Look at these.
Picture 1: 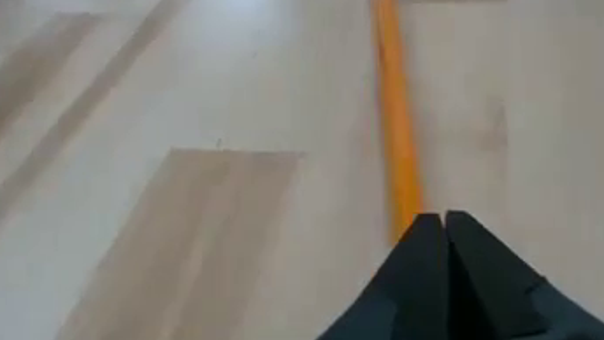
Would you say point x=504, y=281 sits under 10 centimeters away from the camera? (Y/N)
Y
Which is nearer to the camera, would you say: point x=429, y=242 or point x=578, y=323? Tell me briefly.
Point x=578, y=323, by the look of it.
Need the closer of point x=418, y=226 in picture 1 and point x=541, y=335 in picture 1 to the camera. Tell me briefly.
Closer: point x=541, y=335 in picture 1
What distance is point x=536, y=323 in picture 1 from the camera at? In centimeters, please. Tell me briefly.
6.2 centimeters, roughly.
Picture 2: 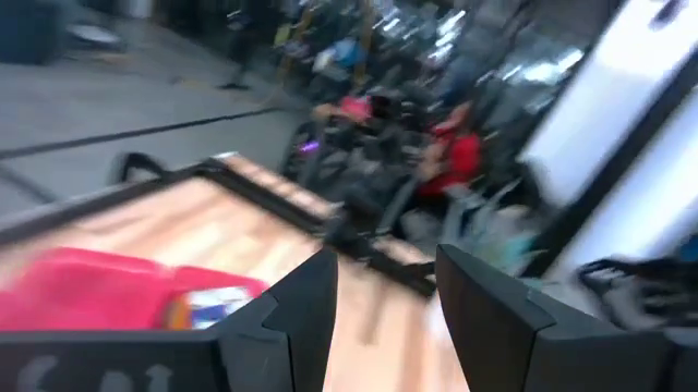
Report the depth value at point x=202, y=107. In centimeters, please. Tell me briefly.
I'd say 355.8 centimeters.
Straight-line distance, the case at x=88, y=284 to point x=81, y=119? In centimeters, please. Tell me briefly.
Somewhere around 260.0 centimeters.
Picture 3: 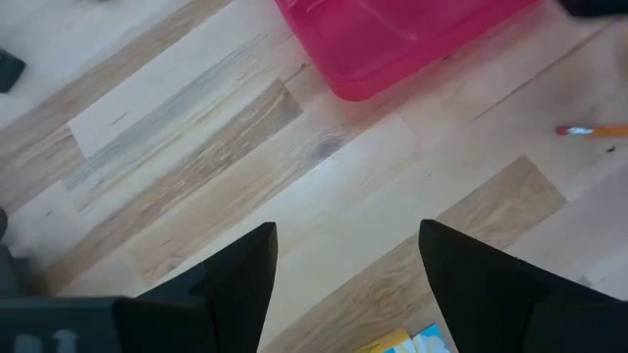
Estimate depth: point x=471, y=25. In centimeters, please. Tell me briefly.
Point x=471, y=25 sits about 24.8 centimeters away.
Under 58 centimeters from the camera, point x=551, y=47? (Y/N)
Y
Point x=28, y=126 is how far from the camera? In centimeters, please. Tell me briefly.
Maybe 29.9 centimeters.
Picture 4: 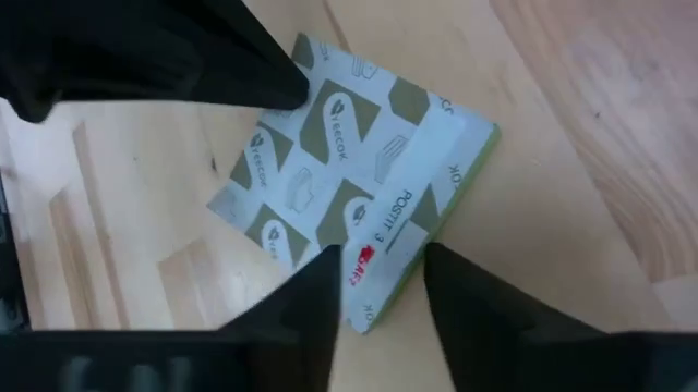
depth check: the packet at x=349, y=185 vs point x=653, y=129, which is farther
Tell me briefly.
That's the packet at x=349, y=185.
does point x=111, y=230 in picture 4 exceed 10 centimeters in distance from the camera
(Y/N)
Y
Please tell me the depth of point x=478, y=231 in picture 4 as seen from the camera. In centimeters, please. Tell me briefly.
Roughly 10.1 centimeters from the viewpoint.
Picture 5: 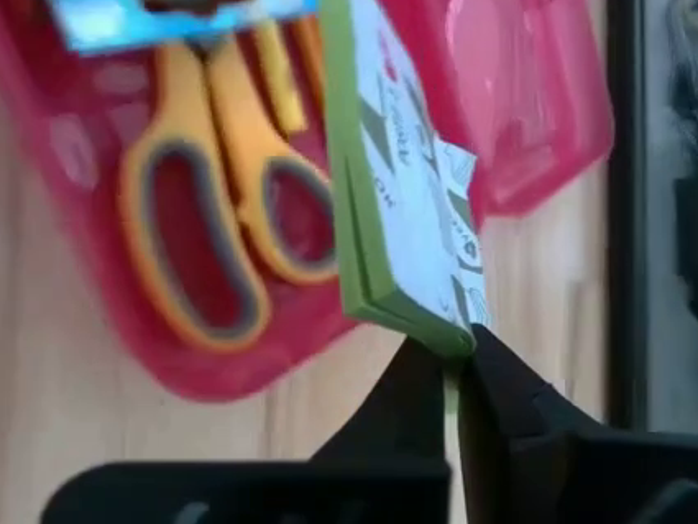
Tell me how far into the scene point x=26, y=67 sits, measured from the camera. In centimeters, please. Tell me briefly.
I'd say 13.7 centimeters.
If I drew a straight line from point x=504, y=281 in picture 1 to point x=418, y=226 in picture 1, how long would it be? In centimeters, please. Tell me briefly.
I get 2.5 centimeters.
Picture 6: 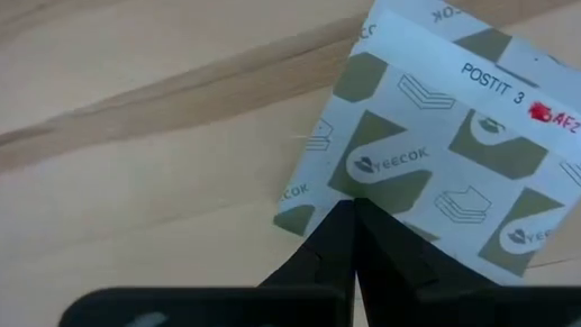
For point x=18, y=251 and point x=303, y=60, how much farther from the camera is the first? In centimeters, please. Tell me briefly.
Point x=18, y=251 is farther by 3.3 centimeters.
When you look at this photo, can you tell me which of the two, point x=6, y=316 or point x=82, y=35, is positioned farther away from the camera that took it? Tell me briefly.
I'd go with point x=6, y=316.
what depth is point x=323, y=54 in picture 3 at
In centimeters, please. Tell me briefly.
I'd estimate 26.9 centimeters.
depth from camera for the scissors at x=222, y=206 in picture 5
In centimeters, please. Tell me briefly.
Roughly 16.7 centimeters.
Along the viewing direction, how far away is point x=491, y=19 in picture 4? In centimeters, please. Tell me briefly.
9.9 centimeters, roughly.
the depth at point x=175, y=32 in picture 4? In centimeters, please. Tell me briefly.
I'd estimate 9.0 centimeters.
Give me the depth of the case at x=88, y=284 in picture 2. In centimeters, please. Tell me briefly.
Looks like 43.7 centimeters.
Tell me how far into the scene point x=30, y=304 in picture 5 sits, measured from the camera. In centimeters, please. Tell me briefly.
14.7 centimeters or so.
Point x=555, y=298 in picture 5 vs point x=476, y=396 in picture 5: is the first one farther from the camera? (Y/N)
Y
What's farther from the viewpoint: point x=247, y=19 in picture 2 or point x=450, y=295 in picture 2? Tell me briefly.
Point x=247, y=19 in picture 2 is the farther one.
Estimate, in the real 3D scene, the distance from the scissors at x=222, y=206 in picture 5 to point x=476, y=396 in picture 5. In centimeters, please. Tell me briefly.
I get 11.4 centimeters.
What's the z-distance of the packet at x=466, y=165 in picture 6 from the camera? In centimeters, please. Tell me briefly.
Its depth is about 10.1 centimeters.
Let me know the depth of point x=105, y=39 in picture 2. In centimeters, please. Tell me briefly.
I'd estimate 348.1 centimeters.
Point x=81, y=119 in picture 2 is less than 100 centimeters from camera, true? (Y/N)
N
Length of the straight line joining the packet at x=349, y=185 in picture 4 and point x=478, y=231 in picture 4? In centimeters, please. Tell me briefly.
4.2 centimeters or so.
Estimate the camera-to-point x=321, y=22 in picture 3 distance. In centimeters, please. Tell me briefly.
It's 27.6 centimeters away.
